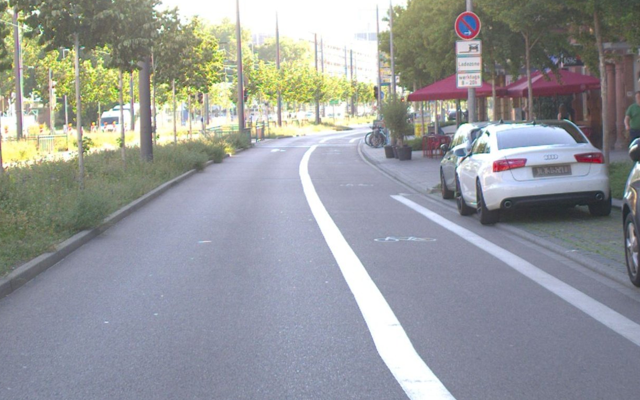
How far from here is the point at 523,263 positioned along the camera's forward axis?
701 inches

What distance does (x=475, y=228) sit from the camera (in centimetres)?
2318

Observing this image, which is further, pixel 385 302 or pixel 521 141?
pixel 521 141

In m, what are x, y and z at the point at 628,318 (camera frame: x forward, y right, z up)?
(13.22, 2.25, -0.86)

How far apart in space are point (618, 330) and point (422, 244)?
7842 millimetres

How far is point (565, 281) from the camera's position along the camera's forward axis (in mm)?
15967

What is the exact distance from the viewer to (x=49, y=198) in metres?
22.5

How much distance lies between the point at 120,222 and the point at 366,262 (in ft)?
21.7

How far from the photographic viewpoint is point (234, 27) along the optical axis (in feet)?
242

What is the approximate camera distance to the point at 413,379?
33.9 ft

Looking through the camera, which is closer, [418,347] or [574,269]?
[418,347]

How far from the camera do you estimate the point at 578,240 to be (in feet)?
66.2

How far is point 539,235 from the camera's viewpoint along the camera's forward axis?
71.4ft

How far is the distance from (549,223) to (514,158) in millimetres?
2394

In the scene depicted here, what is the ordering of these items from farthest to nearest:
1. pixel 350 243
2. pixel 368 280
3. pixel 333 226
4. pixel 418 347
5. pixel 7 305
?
pixel 333 226, pixel 350 243, pixel 368 280, pixel 7 305, pixel 418 347

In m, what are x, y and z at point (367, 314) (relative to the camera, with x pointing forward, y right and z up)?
(13.44, 0.35, -0.85)

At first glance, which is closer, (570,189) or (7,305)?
(7,305)

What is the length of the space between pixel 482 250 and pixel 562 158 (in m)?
6.25

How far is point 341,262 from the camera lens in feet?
58.9

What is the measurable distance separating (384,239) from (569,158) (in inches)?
202

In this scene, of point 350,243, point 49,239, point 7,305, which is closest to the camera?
point 7,305

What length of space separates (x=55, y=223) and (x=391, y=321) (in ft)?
31.1

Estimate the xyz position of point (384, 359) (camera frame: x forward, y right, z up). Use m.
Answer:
(11.06, 0.39, -0.97)
